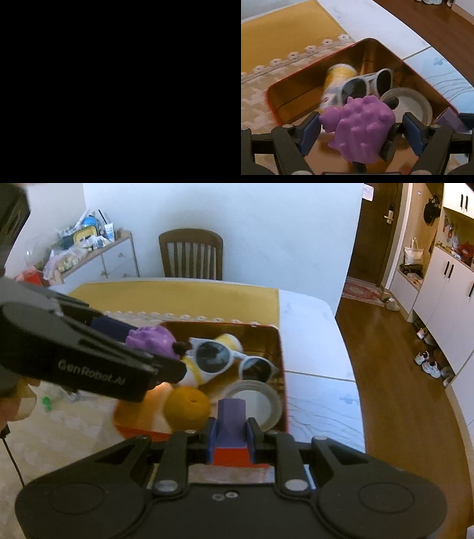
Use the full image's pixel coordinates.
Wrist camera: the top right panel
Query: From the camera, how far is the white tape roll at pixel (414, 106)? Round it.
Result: 11 inches.
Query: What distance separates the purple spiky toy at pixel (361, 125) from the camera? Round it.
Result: 5 inches.
